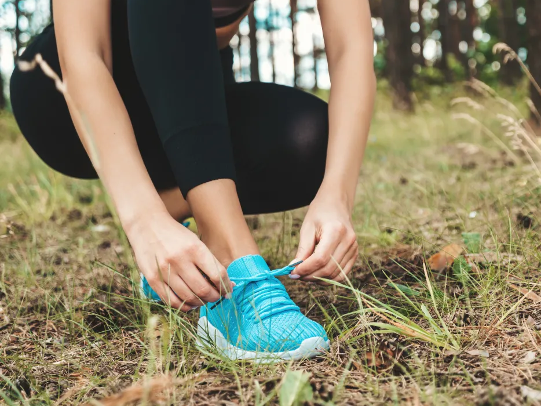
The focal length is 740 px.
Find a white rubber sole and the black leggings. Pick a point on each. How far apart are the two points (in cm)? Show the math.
White rubber sole: pixel (252, 355), depth ≈ 95.1 cm
Black leggings: pixel (179, 83), depth ≈ 104.3 cm
Offset across the image ≈ 37.5 cm
Depth offset = 104.3 - 95.1 = 9.2 cm
Distance = √(offset across the image² + depth offset²) = √(37.5² + 9.2²) = 38.6 cm
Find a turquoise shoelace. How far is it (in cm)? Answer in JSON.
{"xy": [264, 294], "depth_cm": 99.4}
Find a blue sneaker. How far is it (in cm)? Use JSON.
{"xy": [259, 318], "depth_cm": 94.3}
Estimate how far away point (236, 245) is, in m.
1.026
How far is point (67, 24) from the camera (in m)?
1.068
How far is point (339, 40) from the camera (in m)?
1.247
